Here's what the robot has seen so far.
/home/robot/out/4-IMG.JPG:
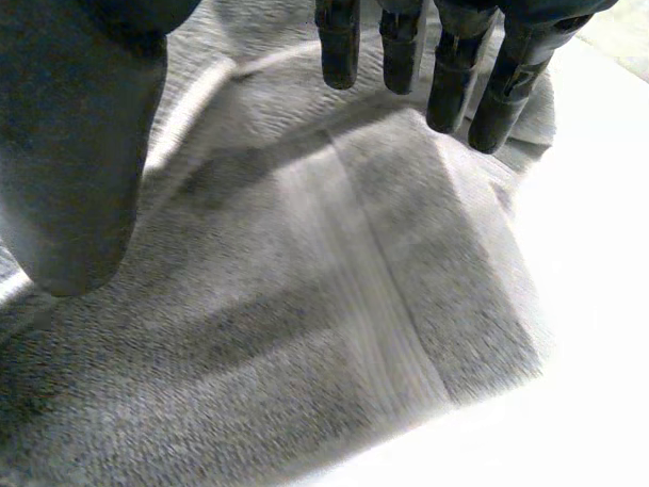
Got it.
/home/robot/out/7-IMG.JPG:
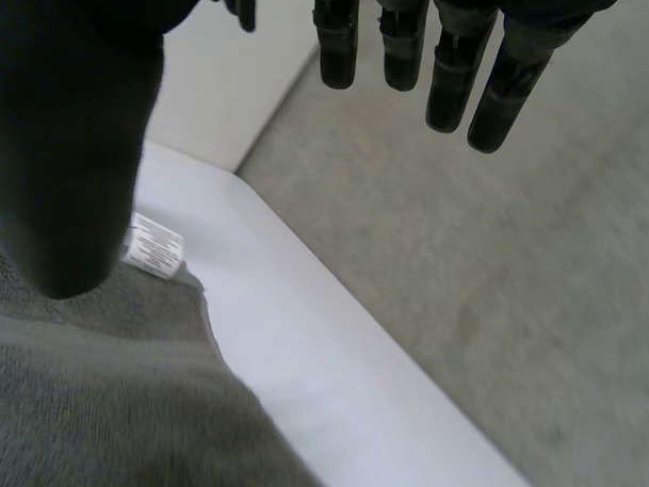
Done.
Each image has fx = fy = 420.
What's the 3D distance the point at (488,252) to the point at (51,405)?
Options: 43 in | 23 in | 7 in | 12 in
23 in
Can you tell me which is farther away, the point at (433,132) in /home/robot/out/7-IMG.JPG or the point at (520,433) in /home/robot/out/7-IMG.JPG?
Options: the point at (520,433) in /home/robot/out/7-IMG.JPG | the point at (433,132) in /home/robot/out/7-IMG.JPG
the point at (433,132) in /home/robot/out/7-IMG.JPG
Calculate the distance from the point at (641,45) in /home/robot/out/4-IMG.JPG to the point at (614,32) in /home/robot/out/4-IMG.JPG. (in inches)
2 in
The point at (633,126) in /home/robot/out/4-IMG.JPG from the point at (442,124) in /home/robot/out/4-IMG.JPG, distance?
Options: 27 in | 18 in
18 in
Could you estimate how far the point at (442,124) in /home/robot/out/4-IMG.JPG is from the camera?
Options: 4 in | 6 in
6 in
